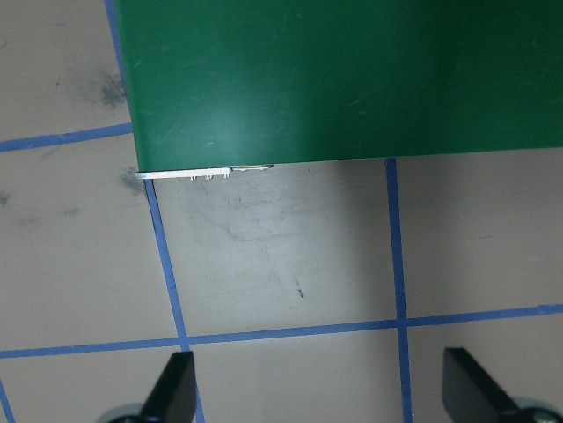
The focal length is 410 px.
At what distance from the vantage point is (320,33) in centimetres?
31.0

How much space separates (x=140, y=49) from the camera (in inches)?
12.64

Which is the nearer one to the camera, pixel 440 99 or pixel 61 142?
pixel 440 99

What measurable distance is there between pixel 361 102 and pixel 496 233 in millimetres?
204

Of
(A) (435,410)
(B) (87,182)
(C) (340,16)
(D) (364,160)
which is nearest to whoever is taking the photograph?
(C) (340,16)

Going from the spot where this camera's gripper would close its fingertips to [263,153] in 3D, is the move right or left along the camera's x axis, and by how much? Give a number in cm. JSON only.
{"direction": "left", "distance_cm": 3.0}

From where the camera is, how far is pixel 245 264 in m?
0.43

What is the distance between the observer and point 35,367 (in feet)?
1.58

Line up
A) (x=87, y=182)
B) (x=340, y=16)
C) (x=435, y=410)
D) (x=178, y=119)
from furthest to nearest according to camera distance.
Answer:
(x=435, y=410), (x=87, y=182), (x=178, y=119), (x=340, y=16)

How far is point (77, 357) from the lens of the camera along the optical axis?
0.47 m

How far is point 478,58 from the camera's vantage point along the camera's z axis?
1.004ft

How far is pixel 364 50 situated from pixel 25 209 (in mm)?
379

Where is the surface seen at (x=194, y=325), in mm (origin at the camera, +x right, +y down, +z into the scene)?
(-101, 128, 453)

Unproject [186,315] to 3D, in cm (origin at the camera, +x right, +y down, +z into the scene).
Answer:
(-11.0, 11.5, 45.1)

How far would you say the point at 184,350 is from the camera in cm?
46.2

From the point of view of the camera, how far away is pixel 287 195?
16.12 inches

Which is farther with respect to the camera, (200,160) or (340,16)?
(200,160)

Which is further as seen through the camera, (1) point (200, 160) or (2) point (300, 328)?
(2) point (300, 328)

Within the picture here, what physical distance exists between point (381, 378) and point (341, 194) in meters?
0.21

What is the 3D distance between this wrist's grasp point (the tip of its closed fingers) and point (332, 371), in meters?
0.32

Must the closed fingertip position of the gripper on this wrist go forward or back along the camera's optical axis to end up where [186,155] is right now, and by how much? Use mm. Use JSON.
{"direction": "forward", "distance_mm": 174}

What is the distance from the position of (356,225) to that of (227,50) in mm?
205

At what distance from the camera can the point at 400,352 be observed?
443mm

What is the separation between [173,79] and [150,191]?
13.6 cm

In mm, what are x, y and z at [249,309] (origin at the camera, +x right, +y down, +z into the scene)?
(-39, 108, 444)

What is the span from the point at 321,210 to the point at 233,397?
0.25 m

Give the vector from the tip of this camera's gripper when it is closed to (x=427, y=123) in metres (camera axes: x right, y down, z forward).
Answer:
(0.099, -0.126, 0.155)
